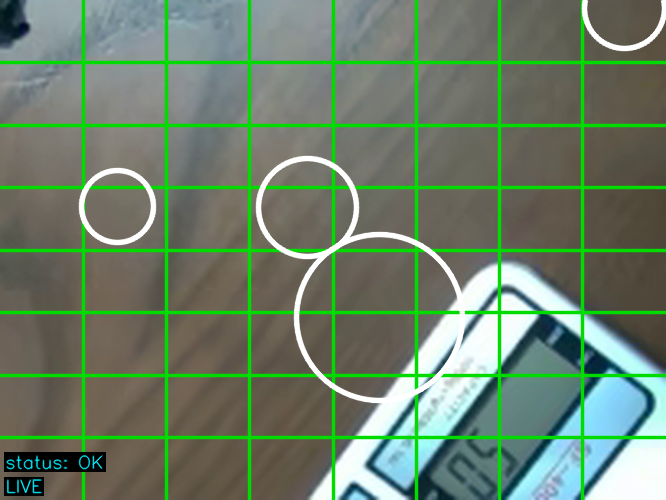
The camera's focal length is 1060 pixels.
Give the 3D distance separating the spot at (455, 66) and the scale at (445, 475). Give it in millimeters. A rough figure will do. Around 116 millimetres, point to point.
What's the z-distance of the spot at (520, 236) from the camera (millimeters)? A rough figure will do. That's 305 millimetres.
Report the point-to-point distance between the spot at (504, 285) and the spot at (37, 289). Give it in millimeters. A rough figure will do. Approximately 139 millimetres.
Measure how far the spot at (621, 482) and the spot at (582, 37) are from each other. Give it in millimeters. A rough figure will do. My estimate is 125 millimetres.
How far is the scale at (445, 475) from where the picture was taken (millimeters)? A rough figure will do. Depth: 301 millimetres.
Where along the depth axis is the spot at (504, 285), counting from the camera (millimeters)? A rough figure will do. It's roughly 293 millimetres from the lens.
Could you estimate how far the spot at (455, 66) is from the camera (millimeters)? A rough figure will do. Estimated at 303 millimetres.
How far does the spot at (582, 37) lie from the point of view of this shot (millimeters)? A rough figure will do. Roughly 295 millimetres.
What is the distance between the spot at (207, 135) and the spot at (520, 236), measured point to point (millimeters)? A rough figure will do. I'd say 94 millimetres.
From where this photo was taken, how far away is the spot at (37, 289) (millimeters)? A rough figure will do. It's about 335 millimetres away.
